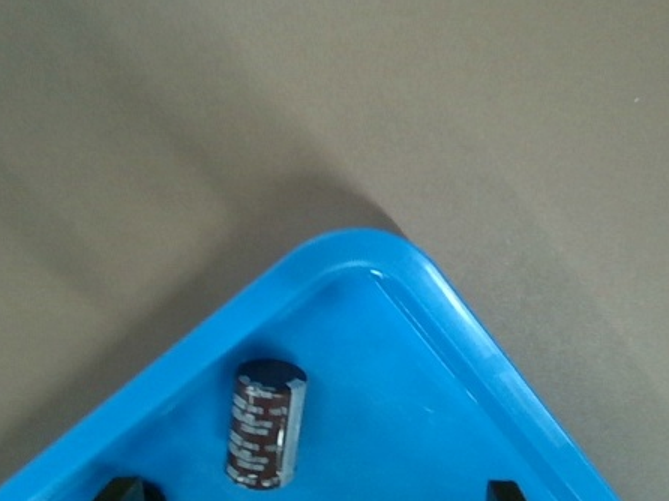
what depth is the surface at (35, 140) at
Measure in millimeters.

225 mm

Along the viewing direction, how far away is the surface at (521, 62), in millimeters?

221 mm

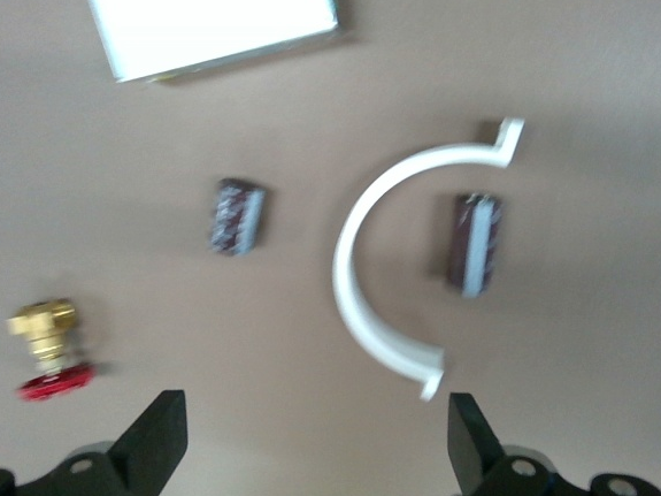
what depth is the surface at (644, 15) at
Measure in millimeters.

244 mm

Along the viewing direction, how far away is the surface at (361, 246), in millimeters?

317 mm

